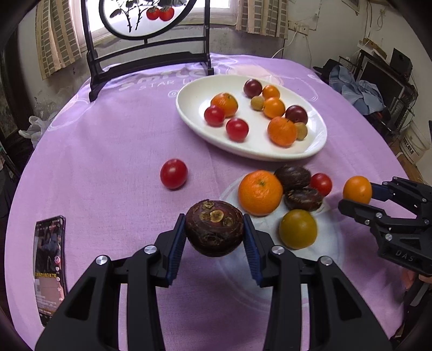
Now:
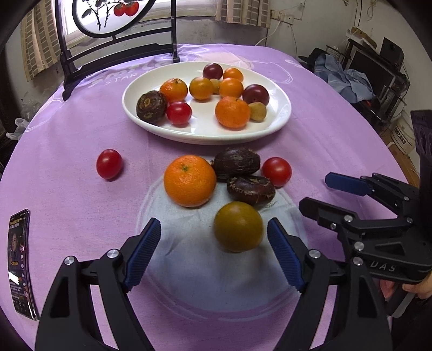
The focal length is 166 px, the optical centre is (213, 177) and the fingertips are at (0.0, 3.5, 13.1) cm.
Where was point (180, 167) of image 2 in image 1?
[257, 182]
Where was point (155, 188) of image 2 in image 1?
[224, 198]
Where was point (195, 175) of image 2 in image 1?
[271, 190]
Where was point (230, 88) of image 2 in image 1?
[275, 108]
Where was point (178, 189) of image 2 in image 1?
[257, 201]
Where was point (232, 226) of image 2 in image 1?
[295, 229]
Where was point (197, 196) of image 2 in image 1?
[272, 207]
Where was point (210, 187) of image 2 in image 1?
[280, 198]
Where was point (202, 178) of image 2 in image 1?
[276, 192]
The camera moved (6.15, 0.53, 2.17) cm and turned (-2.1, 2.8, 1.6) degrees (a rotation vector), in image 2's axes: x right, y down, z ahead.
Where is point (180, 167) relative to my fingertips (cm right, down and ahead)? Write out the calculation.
In image 1: (257, 182)
Lens distortion: small
With the camera's turn undone = (257, 182) rotated by (2.1, -2.8, -1.6) degrees = (248, 175)
Parallax in x = 248 - 180 = 68 px
Pixels from centre = 248 - 213 = 35 px
Depth = (focal length * move right - pixels from centre * move ahead) / parallax = (166 * 6.15 - 35 * 2.17) / 68 = (1020.9 - 75.95) / 68 = 944.95 / 68 = 13.9 cm
Right of the camera = (x - centre x) * depth / focal length = (180 - 213) * 13.9 / 166 = -2.8 cm
Down from the camera = (y - centre y) * depth / focal length = (167 - 177) * 13.9 / 166 = -0.8 cm
From the fingertips = (right, down, depth) - fingertips = (-2.8, -0.8, 13.9) - (0.0, 3.5, 13.1) = (-2.8, -4.3, 0.8) cm
Would closing now pinch that exact spot? no
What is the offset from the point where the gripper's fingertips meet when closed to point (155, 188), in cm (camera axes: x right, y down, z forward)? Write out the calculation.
In image 1: (224, 198)
Lens distortion: small
With the camera's turn undone = (224, 198) rotated by (2.1, -2.8, -1.6) degrees = (216, 192)
Parallax in x = 216 - 155 = 61 px
Pixels from centre = 216 - 213 = 3 px
Depth = (focal length * move right - pixels from centre * move ahead) / parallax = (166 * 6.15 - 3 * 2.17) / 61 = (1020.9 - 6.51) / 61 = 1014.39 / 61 = 16.6 cm
Right of the camera ≈ -6.1 cm
Down from the camera ≈ 1.1 cm
From the fingertips = (right, down, depth) - fingertips = (-6.1, 1.1, 16.6) - (0.0, 3.5, 13.1) = (-6.1, -2.4, 3.5) cm
Would closing now pinch that exact spot? no
